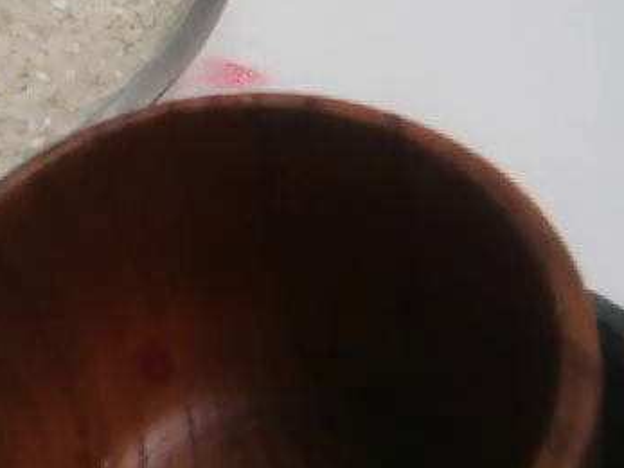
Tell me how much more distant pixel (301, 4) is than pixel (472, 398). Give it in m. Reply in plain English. Close to 0.147 m.
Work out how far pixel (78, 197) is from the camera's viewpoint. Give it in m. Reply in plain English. The camera is 0.106 m from pixel (78, 197).
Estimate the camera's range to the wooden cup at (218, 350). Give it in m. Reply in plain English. Its depth is about 0.127 m.
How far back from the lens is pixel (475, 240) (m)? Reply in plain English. I'd say 0.102 m.
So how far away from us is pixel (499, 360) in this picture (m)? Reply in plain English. It's about 0.105 m away.
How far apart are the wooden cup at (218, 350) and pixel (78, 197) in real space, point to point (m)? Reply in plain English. It's about 0.033 m.
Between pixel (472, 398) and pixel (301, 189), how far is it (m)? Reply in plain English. approx 0.033 m
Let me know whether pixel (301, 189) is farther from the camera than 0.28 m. No.
